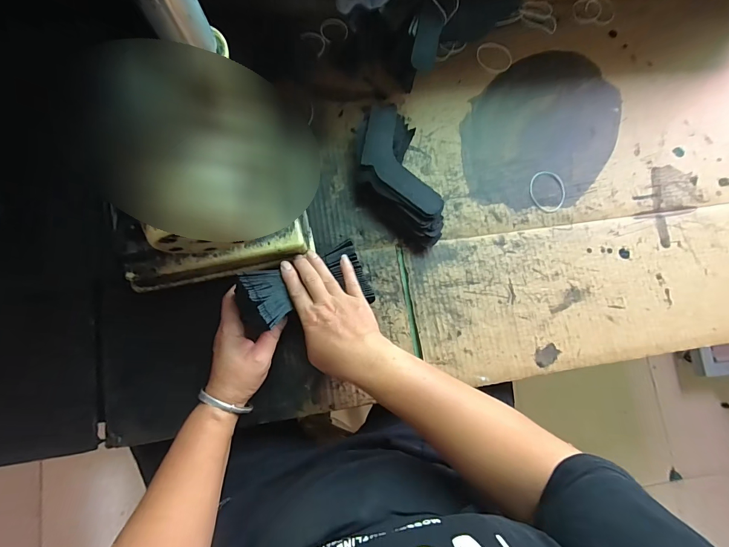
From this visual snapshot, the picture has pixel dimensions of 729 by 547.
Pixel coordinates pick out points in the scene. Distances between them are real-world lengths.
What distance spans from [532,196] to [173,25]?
468 mm

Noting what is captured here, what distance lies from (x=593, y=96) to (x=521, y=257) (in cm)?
29.0

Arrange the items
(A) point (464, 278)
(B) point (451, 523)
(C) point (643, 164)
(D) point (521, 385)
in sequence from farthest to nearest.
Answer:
(D) point (521, 385)
(C) point (643, 164)
(A) point (464, 278)
(B) point (451, 523)

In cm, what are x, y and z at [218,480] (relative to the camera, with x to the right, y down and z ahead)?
(-14.4, 20.4, 34.8)

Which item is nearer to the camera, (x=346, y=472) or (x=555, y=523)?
(x=555, y=523)

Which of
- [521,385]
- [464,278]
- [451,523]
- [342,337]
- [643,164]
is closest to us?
[451,523]

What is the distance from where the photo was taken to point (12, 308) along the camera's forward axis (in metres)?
0.505

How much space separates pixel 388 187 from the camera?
17.44 inches

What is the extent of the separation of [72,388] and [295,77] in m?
0.622

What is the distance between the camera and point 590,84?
545 mm

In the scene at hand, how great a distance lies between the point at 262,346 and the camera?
386 millimetres

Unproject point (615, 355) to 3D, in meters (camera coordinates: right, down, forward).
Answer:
(0.337, 0.110, 0.474)

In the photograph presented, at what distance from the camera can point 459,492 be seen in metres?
0.347

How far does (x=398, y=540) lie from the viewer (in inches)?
9.01

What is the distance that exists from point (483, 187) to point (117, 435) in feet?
1.830

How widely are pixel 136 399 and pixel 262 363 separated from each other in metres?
0.179

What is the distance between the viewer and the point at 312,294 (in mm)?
395

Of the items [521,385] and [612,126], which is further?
[521,385]

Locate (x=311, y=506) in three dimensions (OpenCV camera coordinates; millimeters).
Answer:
(-53, 233, 353)

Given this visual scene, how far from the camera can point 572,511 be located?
10.03 inches

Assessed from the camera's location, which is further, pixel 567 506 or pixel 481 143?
pixel 481 143

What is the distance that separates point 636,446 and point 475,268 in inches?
47.67

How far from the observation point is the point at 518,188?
0.508 metres
